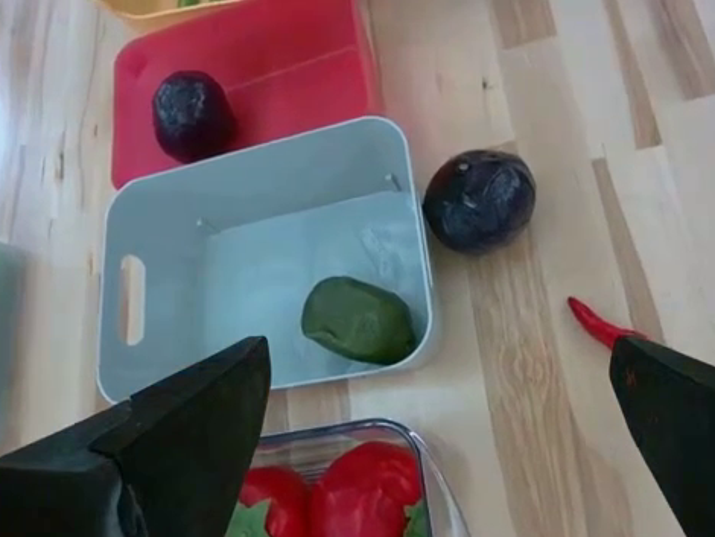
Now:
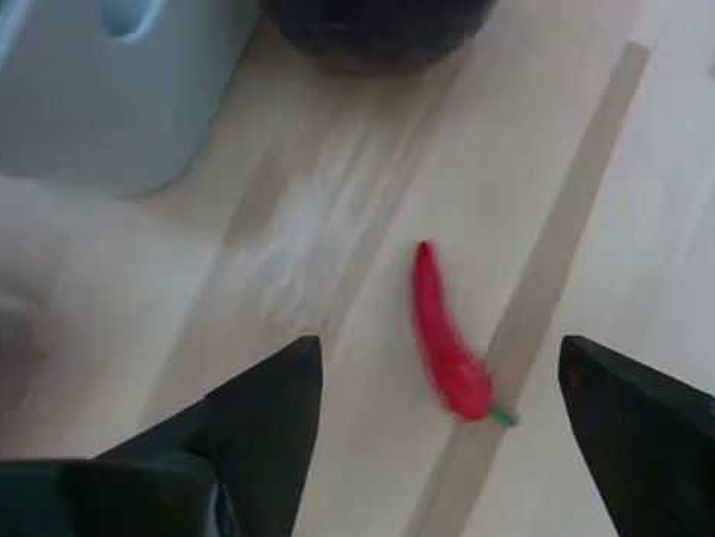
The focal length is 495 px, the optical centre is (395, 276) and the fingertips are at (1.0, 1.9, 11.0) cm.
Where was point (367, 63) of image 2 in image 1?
[489, 245]
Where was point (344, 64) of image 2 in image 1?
[480, 251]
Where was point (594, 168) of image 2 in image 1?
[618, 221]
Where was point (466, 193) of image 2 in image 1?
[571, 266]
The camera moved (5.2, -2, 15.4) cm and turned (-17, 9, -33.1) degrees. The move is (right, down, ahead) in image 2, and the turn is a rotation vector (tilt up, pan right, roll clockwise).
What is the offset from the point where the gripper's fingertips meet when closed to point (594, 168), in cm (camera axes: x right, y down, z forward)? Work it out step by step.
Same point in image 1: (618, 221)
Lens distortion: small, but the point shifts too little to triangulate reliably
Estimated depth ≈ 15.5 cm
Right of the camera = (x - centre x) * depth / focal length = (594 - 395) * 15.5 / 495 = 6.2 cm
Down from the camera = (y - centre y) * depth / focal length = (168 - 276) * 15.5 / 495 = -3.4 cm
Offset = (right, down, depth) - fingertips = (6.2, -3.4, 15.5) - (1.0, 1.9, 11.0) = (5.2, -5.3, 4.5) cm
Would closing now pinch that exact spot? no
